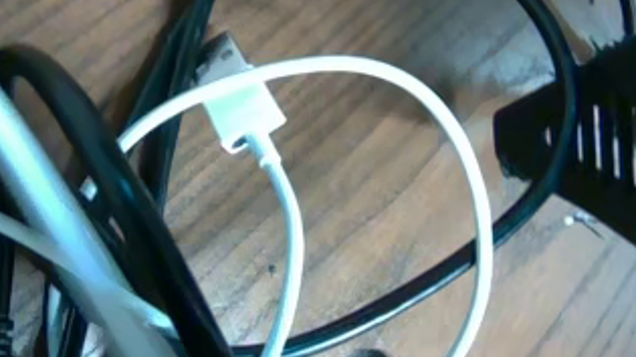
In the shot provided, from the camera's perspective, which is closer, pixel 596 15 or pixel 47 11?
pixel 47 11

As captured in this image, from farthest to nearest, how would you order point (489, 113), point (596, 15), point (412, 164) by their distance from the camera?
point (596, 15) → point (489, 113) → point (412, 164)

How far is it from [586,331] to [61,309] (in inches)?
7.43

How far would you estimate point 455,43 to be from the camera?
20.3cm

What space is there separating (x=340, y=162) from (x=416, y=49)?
44mm

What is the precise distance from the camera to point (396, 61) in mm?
187

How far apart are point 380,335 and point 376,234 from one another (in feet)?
0.090

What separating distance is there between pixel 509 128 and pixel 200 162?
0.087 m

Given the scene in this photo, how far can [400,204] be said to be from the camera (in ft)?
0.614

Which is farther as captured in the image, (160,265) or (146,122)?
(146,122)

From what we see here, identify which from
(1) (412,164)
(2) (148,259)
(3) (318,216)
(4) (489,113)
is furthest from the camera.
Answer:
(4) (489,113)

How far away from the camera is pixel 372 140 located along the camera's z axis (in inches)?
7.12

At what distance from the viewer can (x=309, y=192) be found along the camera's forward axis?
167mm

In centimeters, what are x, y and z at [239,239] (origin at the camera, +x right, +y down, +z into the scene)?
(-1.9, 1.4, 15.4)

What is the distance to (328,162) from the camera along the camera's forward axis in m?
0.171

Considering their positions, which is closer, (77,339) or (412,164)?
(77,339)

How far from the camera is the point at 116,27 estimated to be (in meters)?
0.135

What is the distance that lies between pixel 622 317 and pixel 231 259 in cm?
17.3

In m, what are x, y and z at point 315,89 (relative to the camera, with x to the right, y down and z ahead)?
(-0.001, -0.023, 0.169)

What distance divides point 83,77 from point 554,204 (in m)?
0.166

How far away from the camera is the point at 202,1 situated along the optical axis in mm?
141

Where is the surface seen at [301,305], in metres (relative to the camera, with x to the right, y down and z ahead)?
(-0.005, 0.032, 0.166)

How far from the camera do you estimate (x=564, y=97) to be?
16.2 cm
